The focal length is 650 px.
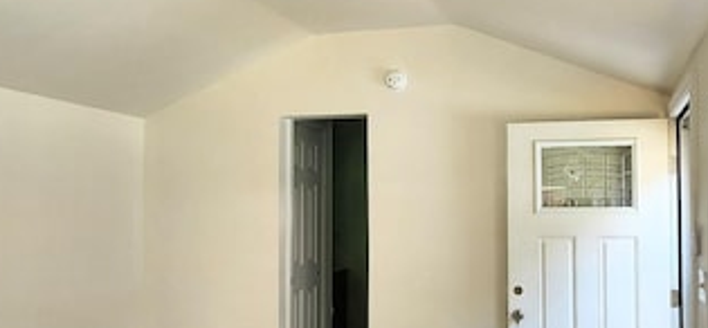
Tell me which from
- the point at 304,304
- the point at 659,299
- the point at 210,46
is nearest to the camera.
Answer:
the point at 659,299

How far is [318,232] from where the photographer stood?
16.0ft

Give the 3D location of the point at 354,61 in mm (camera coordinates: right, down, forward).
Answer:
(18, -614, 4000)

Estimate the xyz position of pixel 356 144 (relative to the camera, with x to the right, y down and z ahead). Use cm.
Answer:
(5, -19, 674)

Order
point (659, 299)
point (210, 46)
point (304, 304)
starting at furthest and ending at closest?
point (304, 304)
point (210, 46)
point (659, 299)

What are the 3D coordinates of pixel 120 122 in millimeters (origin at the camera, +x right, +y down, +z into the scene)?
(-1414, -248, 4245)

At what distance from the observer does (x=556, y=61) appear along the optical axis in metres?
3.59

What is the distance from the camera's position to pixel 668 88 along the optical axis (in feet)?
10.8

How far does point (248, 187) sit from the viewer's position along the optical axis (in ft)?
13.7

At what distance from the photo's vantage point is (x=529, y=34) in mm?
3246

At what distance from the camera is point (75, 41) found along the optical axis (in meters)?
3.23

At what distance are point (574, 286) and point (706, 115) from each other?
134 cm

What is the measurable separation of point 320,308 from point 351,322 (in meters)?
1.85

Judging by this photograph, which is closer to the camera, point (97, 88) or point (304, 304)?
point (97, 88)

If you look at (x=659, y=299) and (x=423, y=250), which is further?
(x=423, y=250)

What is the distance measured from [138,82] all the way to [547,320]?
2.64m

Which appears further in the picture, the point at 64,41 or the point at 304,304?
the point at 304,304

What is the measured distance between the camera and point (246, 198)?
13.7 ft

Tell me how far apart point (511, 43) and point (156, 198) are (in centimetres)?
244

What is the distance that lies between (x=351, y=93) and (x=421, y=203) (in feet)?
2.61

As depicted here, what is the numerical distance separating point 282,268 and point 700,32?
274cm

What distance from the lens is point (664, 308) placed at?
3186 mm

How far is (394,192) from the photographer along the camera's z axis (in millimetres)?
3872
